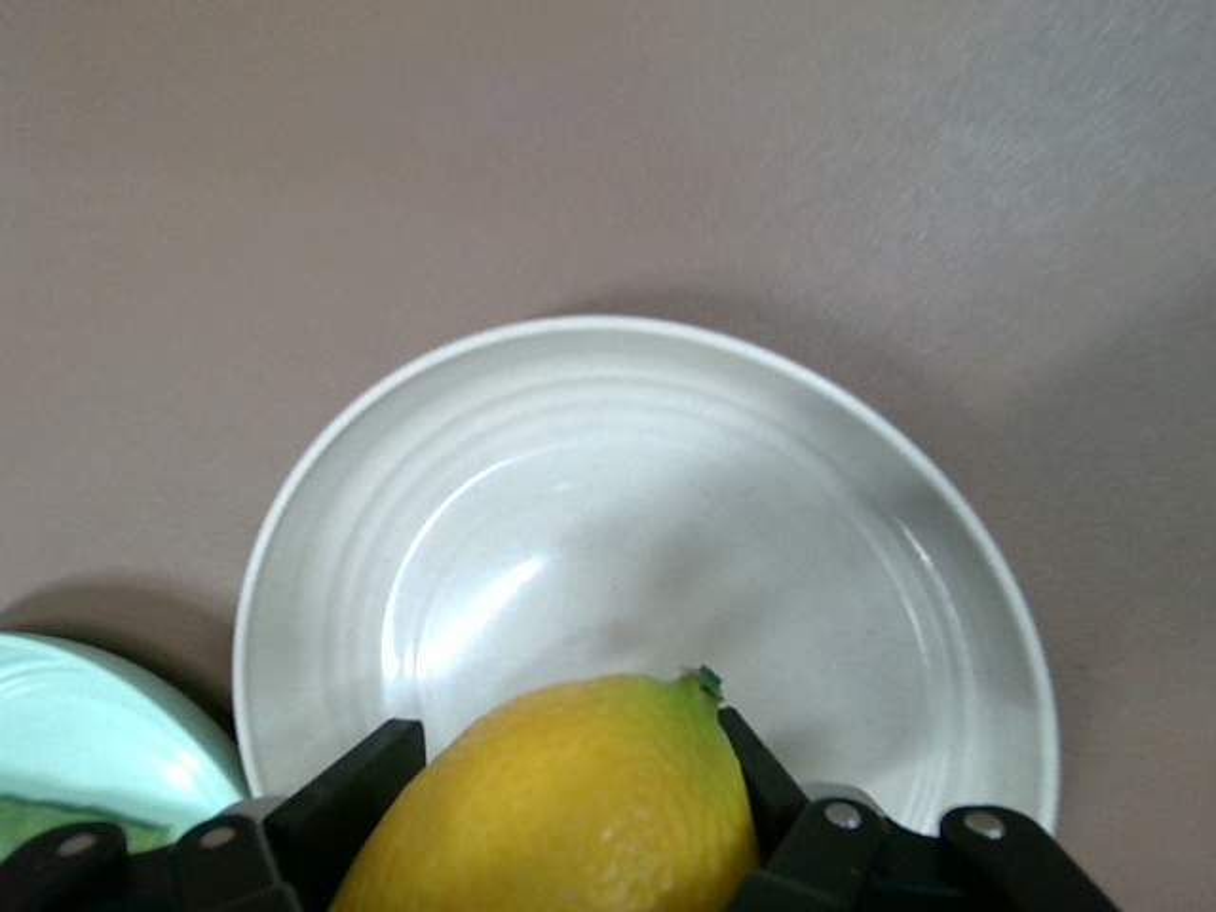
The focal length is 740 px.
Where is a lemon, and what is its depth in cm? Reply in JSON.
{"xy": [561, 798], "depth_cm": 10.3}
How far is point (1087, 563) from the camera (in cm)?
17.1
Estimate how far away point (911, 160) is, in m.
0.170
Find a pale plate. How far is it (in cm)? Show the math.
Location: (646, 494)
Edge pixels: (255, 544), (1019, 588)
Apparent size = sqrt((1019 - 255)**2 + (588 - 544)**2) = 765 px
Real size ~ 17.9 cm
Distance = focal length * real size / apparent size = 740 * 17.9 / 765 = 17.3 cm
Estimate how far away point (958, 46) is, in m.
0.165
